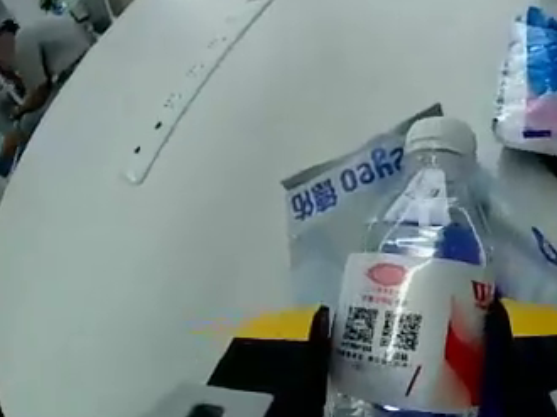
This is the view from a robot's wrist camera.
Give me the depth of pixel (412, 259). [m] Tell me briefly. The camera sees pixel (412, 259) at a depth of 0.105m.
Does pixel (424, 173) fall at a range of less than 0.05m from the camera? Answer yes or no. no
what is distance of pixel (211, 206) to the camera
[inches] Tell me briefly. From the lens, pixel (211, 206) is about 10.2in away.
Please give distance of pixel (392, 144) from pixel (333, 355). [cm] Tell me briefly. The Euclidean distance from pixel (392, 144) to pixel (333, 355) measures 11.4cm.
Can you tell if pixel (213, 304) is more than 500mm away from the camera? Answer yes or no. no
